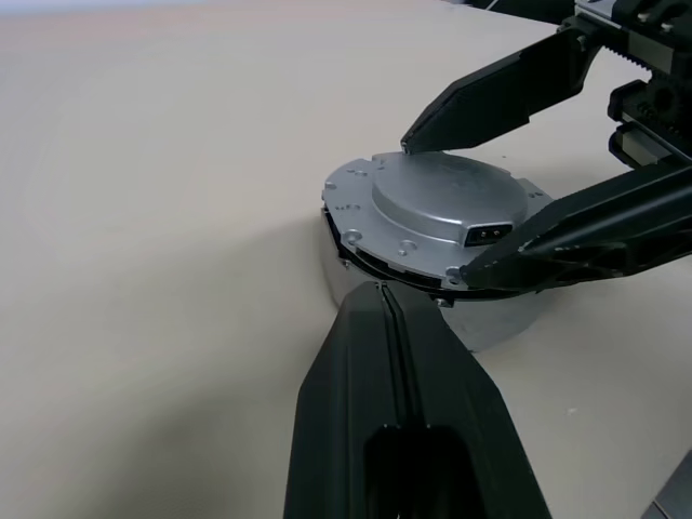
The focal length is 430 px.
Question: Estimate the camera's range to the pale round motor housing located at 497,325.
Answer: Approximately 14.5 centimetres

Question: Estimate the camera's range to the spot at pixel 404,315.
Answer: Approximately 7.4 centimetres

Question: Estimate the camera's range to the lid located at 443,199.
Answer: Approximately 14.1 centimetres

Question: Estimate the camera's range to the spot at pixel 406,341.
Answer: Approximately 6.8 centimetres

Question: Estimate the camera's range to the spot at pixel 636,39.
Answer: Approximately 12.8 centimetres

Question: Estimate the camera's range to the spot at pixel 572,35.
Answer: Approximately 14.8 centimetres

